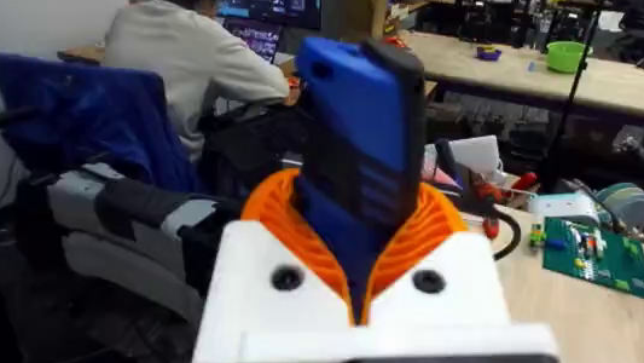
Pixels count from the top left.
Say whether the surface at (110, 53) sits closer to the lens than the surface at (141, 230) does.

No

Say whether the surface at (185, 298) sits closer to the lens than the surface at (445, 127) does.

Yes

Say whether the surface at (598, 260) sits closer to the lens than the surface at (613, 117) does.

Yes

distance from the surface at (244, 150) to the surface at (598, 260)? A rough figure will do.

73 centimeters

